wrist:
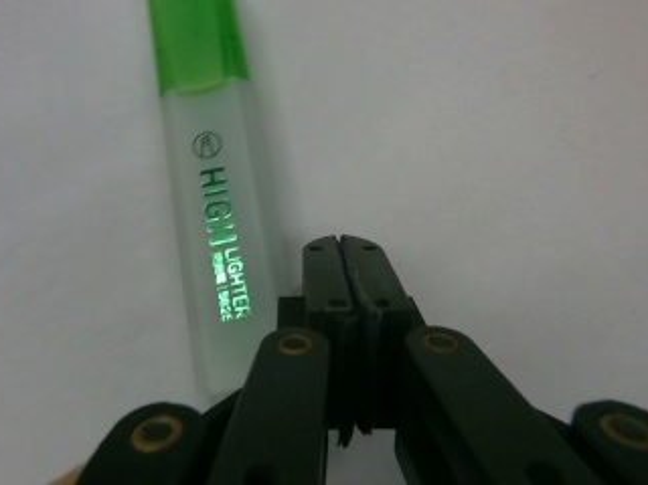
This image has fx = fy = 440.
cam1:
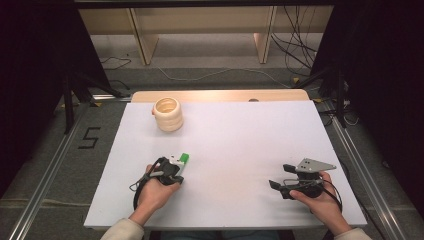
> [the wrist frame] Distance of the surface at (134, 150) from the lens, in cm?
12.2
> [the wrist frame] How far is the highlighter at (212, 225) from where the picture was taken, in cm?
11.6
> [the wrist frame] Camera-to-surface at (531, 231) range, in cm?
12.3
